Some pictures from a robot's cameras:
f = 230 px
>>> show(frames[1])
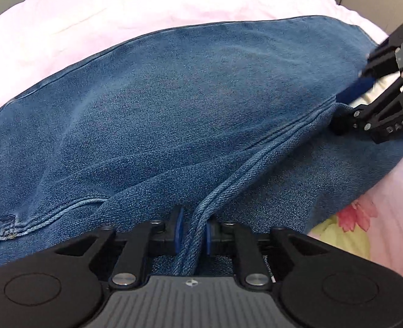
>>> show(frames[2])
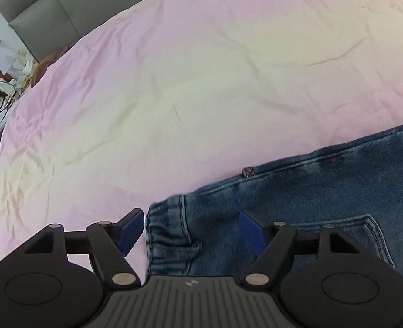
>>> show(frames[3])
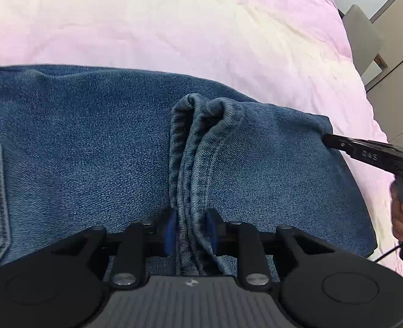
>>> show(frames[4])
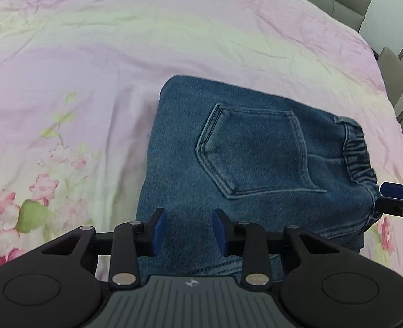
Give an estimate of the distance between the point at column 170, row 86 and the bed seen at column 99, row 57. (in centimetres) I get 16.2 cm.
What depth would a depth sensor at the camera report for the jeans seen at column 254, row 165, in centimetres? Its depth is about 22.8 cm.
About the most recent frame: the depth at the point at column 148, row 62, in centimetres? Estimated at 34.1 cm.
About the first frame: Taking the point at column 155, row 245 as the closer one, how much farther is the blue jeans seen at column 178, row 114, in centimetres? Approximately 9.7 cm.
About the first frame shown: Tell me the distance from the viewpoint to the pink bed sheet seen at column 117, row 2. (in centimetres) I'd estimate 33.7 cm.
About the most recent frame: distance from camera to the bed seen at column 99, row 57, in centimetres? The depth is 31.2 cm.
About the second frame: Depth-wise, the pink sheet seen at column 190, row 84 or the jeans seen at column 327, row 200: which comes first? the jeans
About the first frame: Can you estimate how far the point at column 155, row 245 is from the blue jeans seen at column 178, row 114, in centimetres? Around 12.5 cm.
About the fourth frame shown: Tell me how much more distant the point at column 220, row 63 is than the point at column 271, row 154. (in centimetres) 17.2 cm farther.
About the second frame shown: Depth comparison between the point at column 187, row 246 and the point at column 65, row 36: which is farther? That's the point at column 65, row 36.
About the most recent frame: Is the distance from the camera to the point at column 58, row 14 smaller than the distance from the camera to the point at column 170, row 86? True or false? False
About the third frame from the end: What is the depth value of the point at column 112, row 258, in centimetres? That's 7.2 cm.
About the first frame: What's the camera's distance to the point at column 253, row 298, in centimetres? 5.4 cm, roughly.
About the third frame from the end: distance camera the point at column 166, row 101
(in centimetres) 32.3 cm, roughly.
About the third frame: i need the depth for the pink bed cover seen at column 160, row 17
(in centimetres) I'd say 25.2 cm.
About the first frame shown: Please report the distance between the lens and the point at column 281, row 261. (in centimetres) Its depth is about 7.7 cm.
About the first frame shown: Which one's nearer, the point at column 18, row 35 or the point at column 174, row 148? The point at column 174, row 148 sits closer.
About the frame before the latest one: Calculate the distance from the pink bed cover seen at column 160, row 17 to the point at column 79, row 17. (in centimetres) They're about 10.8 cm apart.
